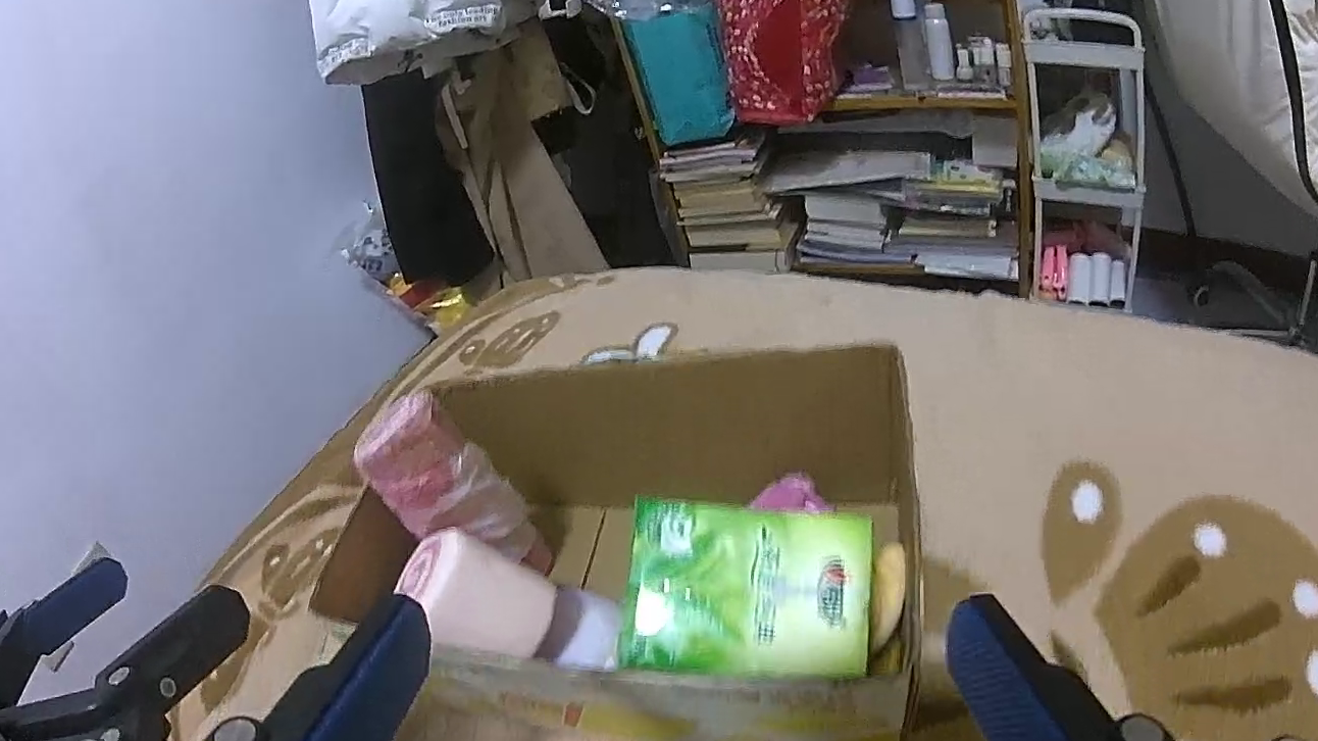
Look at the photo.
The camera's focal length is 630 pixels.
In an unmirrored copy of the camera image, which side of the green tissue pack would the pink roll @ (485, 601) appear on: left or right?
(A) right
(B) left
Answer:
B
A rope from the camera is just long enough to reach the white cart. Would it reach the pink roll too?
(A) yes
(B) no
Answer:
A
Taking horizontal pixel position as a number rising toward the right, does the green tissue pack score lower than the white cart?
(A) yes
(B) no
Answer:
A
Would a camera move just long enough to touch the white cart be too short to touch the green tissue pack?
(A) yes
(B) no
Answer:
B
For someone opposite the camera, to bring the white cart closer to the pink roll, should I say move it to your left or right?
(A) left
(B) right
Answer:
B
